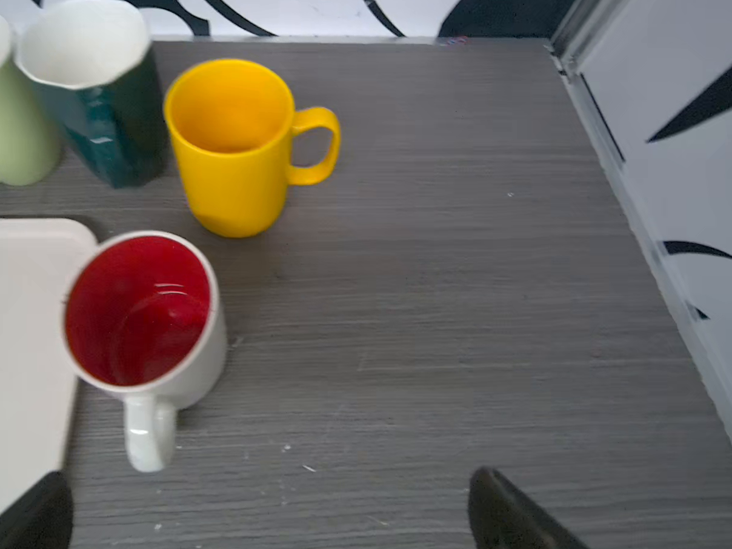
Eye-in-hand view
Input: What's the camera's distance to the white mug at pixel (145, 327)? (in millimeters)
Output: 256
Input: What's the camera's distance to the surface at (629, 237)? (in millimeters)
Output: 390
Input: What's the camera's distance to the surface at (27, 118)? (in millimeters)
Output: 243
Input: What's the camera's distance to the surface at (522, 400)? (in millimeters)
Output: 310
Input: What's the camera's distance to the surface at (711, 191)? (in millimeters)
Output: 421
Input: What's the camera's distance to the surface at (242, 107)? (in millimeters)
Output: 271
